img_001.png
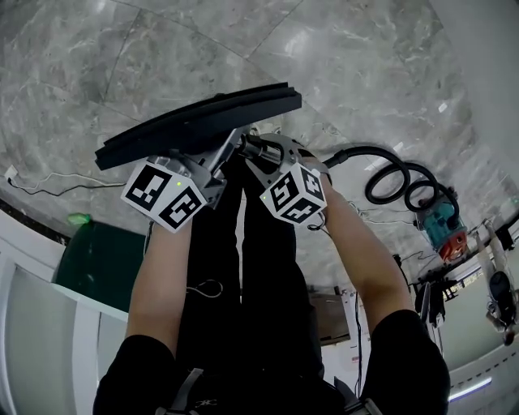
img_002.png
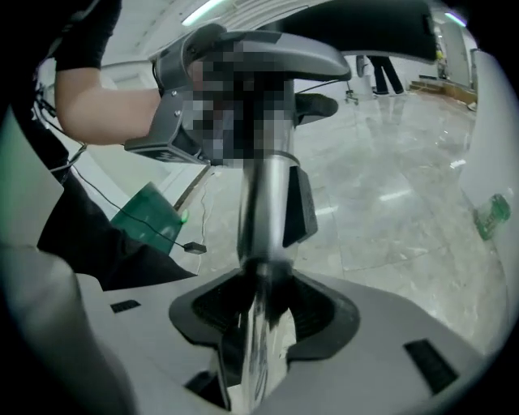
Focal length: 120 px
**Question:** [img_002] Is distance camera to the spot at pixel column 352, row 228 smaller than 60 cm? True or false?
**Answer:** true

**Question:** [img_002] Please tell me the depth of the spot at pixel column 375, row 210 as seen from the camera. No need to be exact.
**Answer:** around 39 cm

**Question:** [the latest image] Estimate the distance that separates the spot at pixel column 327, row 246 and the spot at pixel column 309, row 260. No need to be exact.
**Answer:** around 9 cm

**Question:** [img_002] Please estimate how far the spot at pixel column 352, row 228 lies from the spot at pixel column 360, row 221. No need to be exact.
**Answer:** around 5 cm

